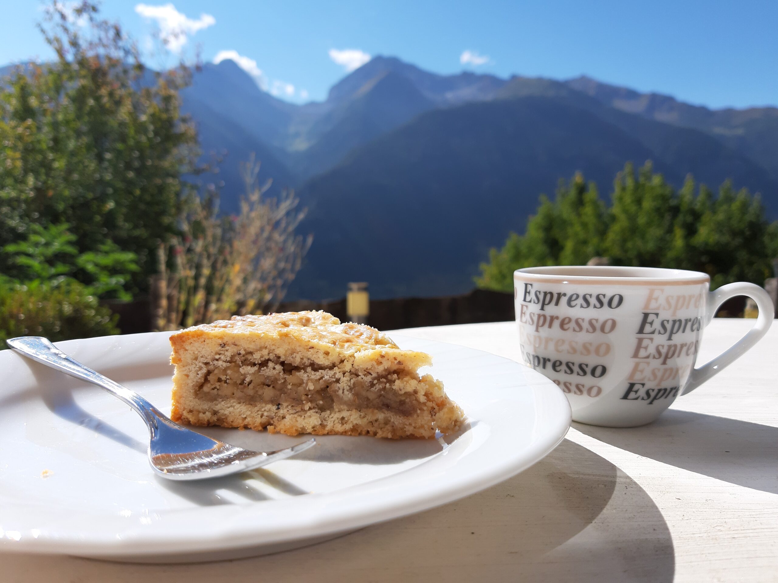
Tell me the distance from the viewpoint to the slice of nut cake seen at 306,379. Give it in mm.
251 mm

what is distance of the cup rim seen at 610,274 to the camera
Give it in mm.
275 mm

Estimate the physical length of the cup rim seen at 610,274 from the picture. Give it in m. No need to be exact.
0.08 m

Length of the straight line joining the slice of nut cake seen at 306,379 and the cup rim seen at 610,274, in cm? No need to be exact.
14 cm

